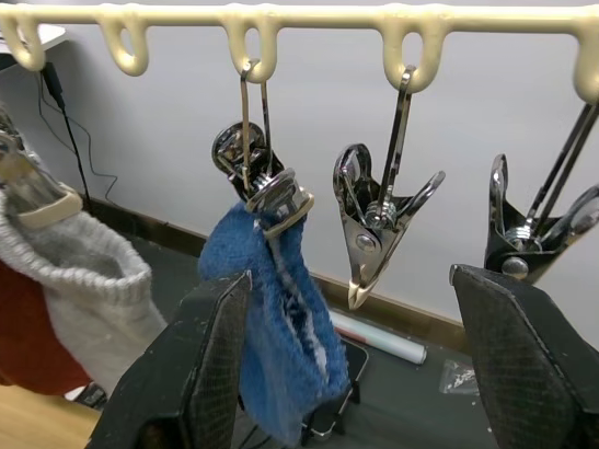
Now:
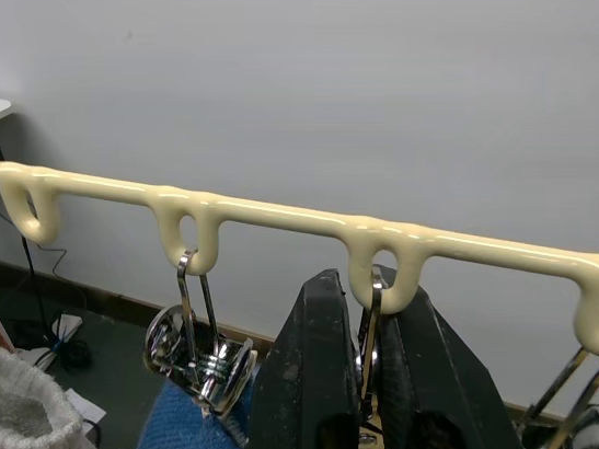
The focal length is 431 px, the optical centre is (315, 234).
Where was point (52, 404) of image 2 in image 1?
[125, 258]
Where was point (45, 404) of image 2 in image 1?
[119, 259]
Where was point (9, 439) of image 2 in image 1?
[98, 278]
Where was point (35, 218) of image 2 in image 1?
moved
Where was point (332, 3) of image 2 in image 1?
out of view
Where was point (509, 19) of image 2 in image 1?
out of view
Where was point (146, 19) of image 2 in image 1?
out of view
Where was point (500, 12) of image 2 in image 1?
out of view
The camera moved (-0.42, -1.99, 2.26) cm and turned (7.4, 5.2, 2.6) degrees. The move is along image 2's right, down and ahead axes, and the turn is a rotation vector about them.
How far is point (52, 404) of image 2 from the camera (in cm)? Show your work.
Match in image 1: (125, 258)
Lens distortion: small
With the camera's turn undone = (125, 258) rotated by (-7.4, -5.2, -2.6) degrees = (75, 327)
Parallax in y = 327 - 404 = -77 px
Pixels from centre = 327 - 234 = 93 px
Depth = (focal length · move down - pixels from centre · move ahead) / parallax = (431 · (-1.99) - 93 · 2.26) / (-77) = (-857.69 - 210.18) / (-77) = -1067.87 / (-77) = 13.9 cm
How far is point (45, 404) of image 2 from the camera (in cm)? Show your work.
Match in image 1: (119, 259)
Lens distortion: small
With the camera's turn undone = (119, 259) rotated by (-7.4, -5.2, -2.6) degrees = (68, 329)
Parallax in y = 329 - 404 = -75 px
Pixels from centre = 329 - 234 = 95 px
Depth = (focal length · move down - pixels from centre · move ahead) / parallax = (431 · (-1.99) - 95 · 2.26) / (-75) = (-857.69 - 214.7) / (-75) = -1072.39 / (-75) = 14.3 cm
